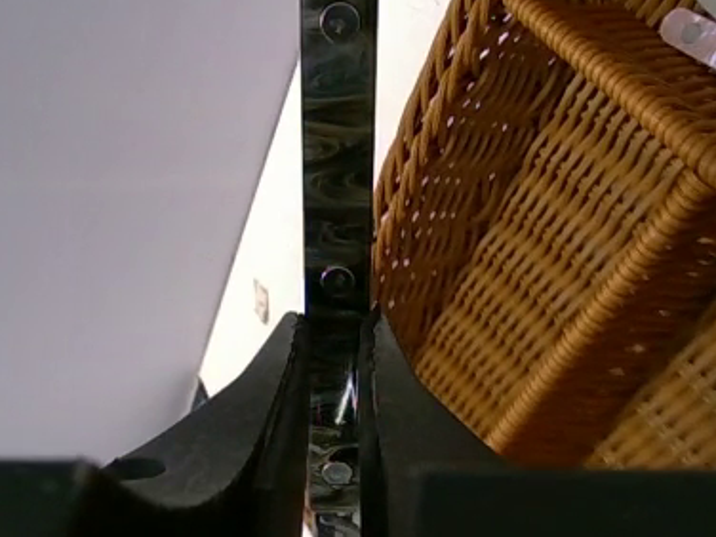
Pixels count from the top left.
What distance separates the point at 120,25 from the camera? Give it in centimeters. Roughly 39.5 centimeters from the viewpoint.
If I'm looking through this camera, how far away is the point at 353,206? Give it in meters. The point at 353,206 sits about 0.132 meters away.
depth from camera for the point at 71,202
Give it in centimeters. Estimated at 46.7 centimeters.
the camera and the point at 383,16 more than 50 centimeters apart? No.
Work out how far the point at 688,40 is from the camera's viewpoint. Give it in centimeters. That's 22.2 centimeters.
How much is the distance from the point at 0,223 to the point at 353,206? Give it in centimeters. Estimated: 39.0 centimeters.
